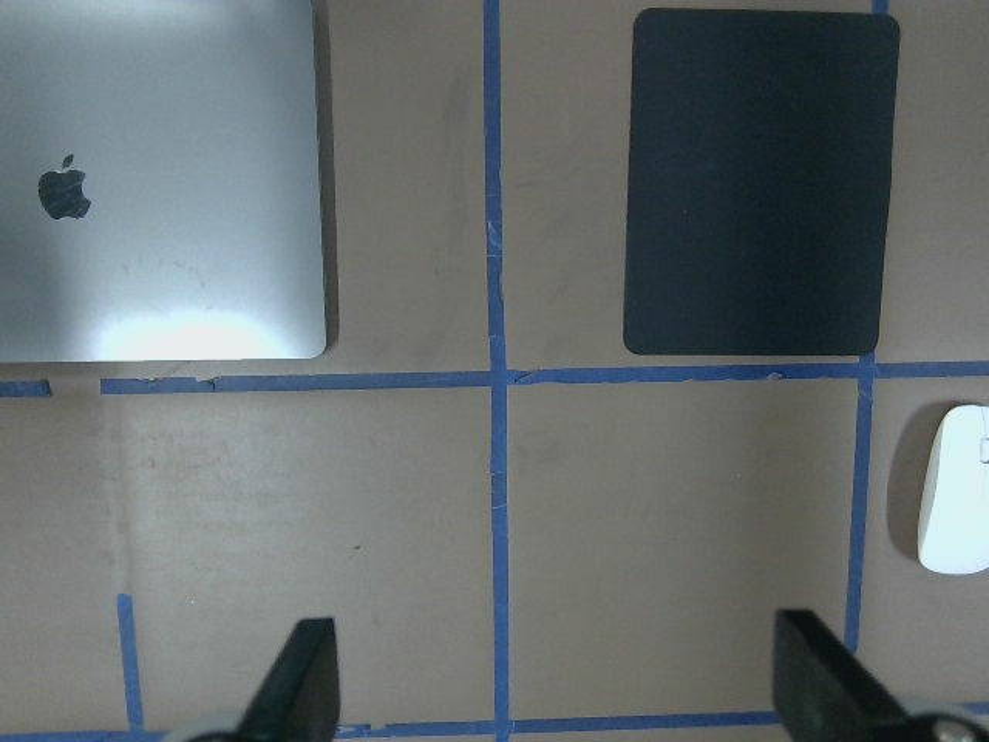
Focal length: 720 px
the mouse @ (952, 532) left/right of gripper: right
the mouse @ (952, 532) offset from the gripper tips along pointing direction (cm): 29.8
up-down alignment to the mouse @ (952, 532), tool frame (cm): 8.0 down
